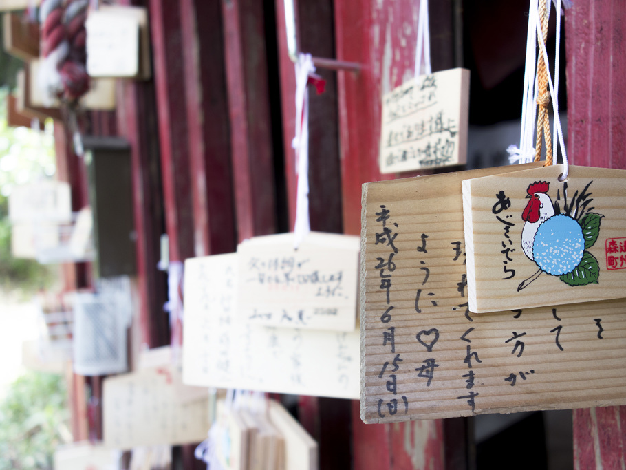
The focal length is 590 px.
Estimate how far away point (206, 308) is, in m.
0.661
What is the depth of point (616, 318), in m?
0.351
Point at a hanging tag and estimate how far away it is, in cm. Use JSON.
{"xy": [413, 287], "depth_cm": 33.6}
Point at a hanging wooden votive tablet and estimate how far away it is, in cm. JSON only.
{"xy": [556, 237], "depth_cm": 33.0}
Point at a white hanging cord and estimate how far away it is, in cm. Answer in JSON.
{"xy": [301, 146], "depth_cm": 57.4}
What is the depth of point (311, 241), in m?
0.537
